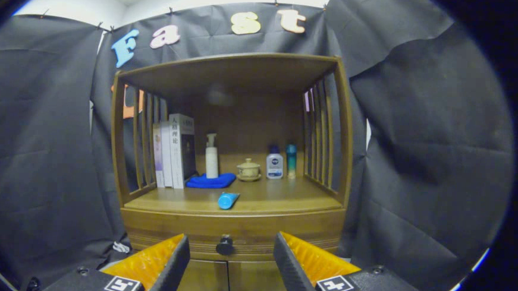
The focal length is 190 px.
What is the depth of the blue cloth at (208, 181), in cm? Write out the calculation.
Real size ≈ 16.3 cm
Endpoints: (186, 183), (234, 179)
Size in pixels = √((234 − 186)² + (183 − 179)²) = 48 px
Distance = focal length × real size ÷ size in pixels = 190 × 16.3 ÷ 48 = 64.5 cm
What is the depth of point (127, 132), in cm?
102.0
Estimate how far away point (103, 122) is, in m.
1.036
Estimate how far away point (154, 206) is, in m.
0.425
